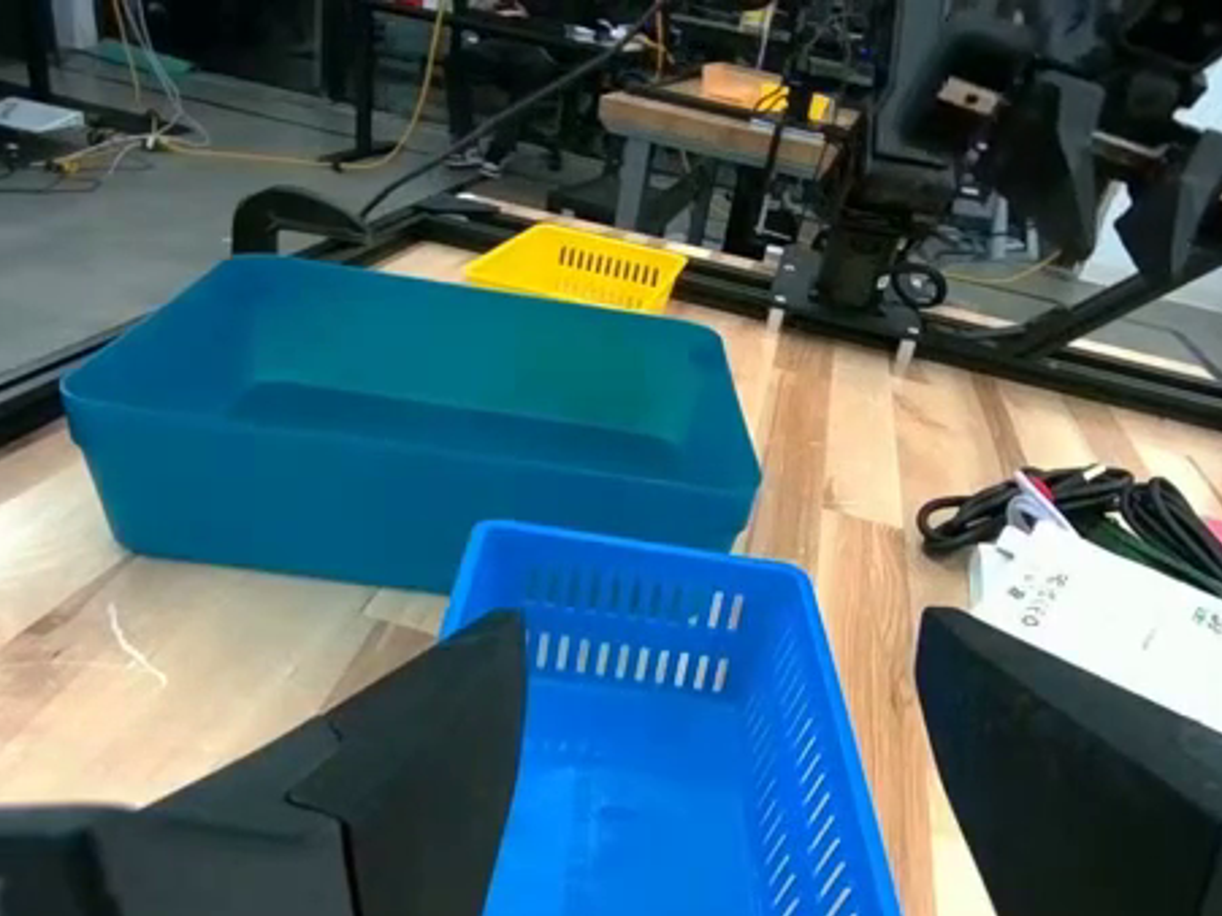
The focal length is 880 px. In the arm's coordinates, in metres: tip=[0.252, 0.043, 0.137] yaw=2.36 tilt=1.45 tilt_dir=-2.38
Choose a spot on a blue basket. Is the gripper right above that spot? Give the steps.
Blue basket: at (334, 410)
Going straight down, the gripper lands: below the picture
Gap right in the picture ≈ -0.156 m
Gap up in the picture ≈ 0.341 m
Picture right, in the arm's axes = (cos(yaw), sin(yaw)) = (cos(2.36), sin(2.36)) = (-0.710, 0.704)
Picture up, in the arm's axes = (-sin(yaw), cos(yaw)) = (-0.704, -0.710)
Move = gap right · picture right + gap up · picture up = -0.156 · (-0.710, 0.704) + 0.341 · (-0.704, -0.710) = (-0.129, -0.352) m
New position = tip + move = (0.252, 0.043) + (-0.129, -0.352) = (0.123, -0.309) m
Length of the move = √((-0.129)² + (-0.352)²) = 0.375 m
Lined up (within 0.02 m)? 0.375 ≥ 0.02, so no
